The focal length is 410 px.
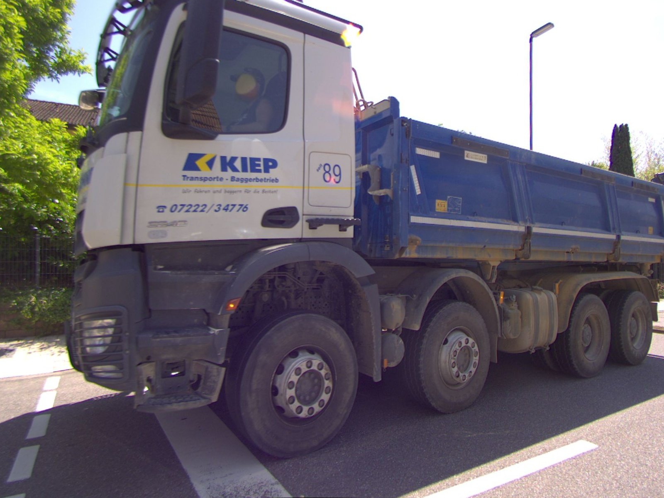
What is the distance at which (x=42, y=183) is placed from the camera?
6.27 meters

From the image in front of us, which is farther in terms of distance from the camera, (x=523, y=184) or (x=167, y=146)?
(x=523, y=184)

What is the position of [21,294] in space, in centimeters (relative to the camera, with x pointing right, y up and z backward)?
(-511, -72, -651)

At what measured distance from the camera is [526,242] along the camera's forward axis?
464cm

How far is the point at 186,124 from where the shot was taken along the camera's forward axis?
2.88m

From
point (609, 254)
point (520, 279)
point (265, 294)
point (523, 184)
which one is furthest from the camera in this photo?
point (609, 254)

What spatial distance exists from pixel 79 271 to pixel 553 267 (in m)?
8.22

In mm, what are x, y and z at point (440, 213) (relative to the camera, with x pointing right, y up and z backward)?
(1002, 313, -3838)

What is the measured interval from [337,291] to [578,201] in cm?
342

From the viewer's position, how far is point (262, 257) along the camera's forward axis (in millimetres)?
3131

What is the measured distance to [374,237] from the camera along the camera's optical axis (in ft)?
11.6

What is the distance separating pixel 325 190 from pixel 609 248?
4616mm

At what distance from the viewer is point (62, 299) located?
6.68 meters

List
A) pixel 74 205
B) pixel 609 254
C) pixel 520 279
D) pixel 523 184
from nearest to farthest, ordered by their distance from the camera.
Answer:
pixel 523 184
pixel 520 279
pixel 609 254
pixel 74 205

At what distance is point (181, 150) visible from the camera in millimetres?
2812

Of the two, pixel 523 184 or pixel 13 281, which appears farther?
pixel 13 281

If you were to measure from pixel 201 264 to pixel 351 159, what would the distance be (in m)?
1.47

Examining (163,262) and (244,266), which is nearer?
(244,266)

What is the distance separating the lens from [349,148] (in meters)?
3.37

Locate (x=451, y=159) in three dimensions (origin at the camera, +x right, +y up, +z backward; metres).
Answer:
(1.16, 0.84, -4.04)

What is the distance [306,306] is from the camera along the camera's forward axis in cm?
388

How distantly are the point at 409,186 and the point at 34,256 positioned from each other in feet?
26.5

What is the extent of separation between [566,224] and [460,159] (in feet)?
6.58
